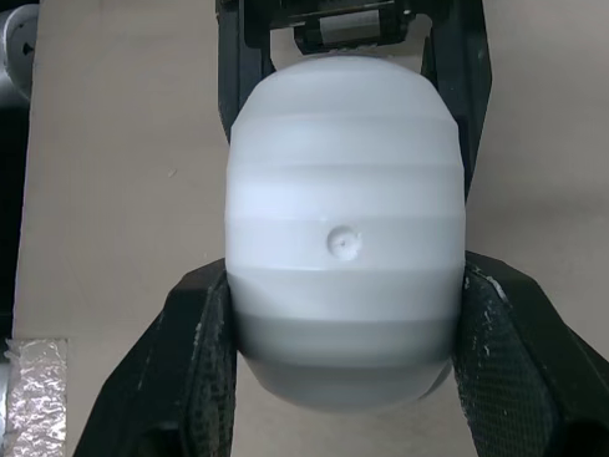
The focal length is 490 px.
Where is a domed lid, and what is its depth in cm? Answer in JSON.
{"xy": [338, 234], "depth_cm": 7.9}
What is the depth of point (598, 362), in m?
0.06
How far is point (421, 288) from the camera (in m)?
0.08
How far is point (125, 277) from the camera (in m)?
0.21
